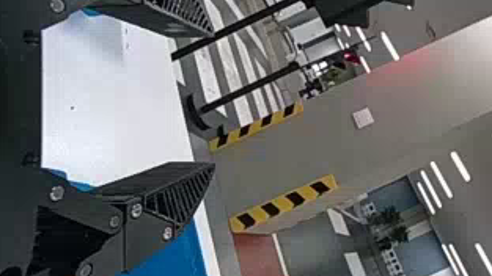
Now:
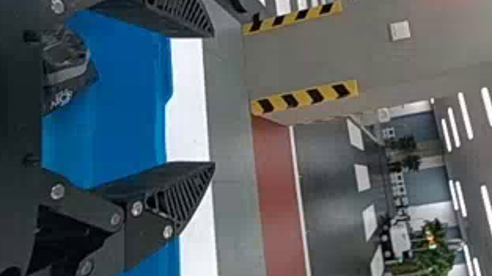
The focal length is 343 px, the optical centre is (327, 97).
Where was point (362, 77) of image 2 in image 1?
[337, 169]
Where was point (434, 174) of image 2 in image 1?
[425, 241]
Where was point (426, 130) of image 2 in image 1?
[405, 197]
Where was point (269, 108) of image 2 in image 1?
[250, 223]
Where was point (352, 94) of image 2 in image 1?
[332, 189]
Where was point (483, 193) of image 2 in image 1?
[479, 252]
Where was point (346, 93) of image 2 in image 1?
[326, 189]
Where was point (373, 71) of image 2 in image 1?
[347, 162]
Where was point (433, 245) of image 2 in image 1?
out of view
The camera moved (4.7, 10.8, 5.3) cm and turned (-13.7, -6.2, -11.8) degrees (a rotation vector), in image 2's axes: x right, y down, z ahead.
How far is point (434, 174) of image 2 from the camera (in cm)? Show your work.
Same point in image 1: (425, 241)
Lens distortion: small
Without the rotation = (425, 241) rotated by (13.7, 6.2, 11.8) degrees = (435, 175)
Parallax in x = 435 − 434 = 1 px, too small to triangulate
Estimated depth ≈ 1013.7 cm
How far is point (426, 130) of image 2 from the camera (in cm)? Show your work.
Same point in image 1: (405, 197)
Lens distortion: small
Without the rotation = (405, 197) rotated by (13.7, 6.2, 11.8) degrees = (427, 131)
Parallax in x = 427 − 426 = 1 px, too small to triangulate
Estimated depth ≈ 996.3 cm
